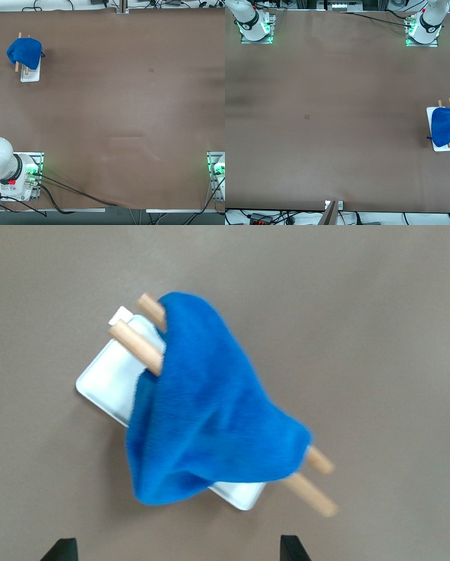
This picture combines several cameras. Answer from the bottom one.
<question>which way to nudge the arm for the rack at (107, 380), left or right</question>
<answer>Left.</answer>
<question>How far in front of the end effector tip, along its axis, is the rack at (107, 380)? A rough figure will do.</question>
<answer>Approximately 0.20 meters.</answer>
